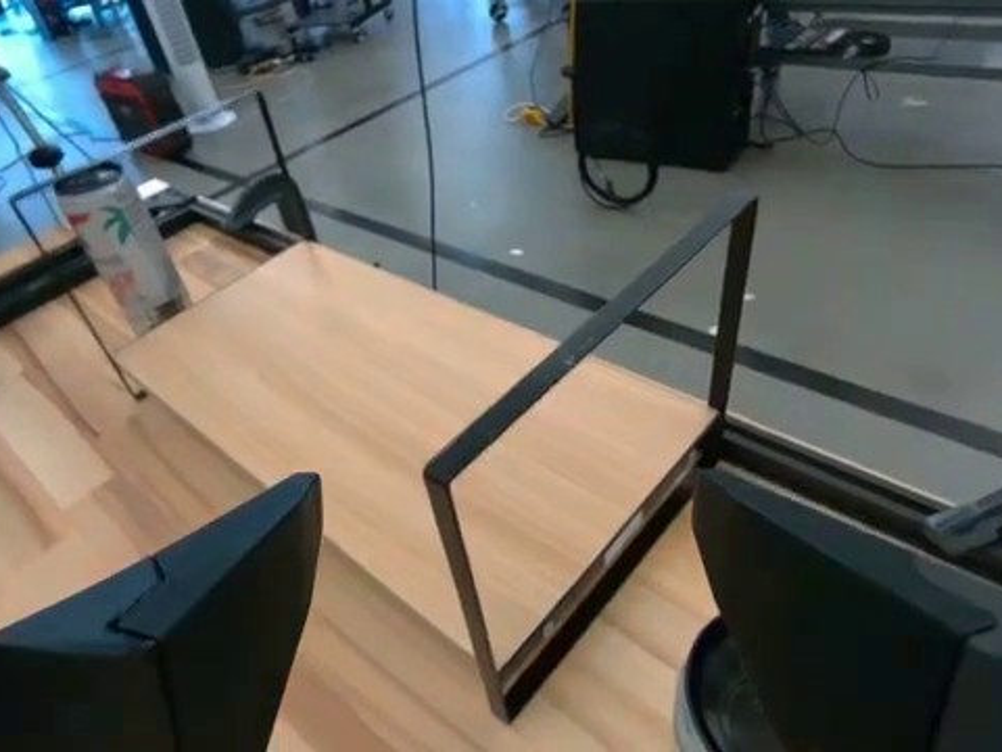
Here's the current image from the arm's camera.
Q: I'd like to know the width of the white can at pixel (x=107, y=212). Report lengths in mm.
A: 57mm
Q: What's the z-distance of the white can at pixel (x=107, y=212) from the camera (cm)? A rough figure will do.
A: 51cm
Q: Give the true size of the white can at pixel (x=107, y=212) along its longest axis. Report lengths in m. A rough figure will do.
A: 0.13m
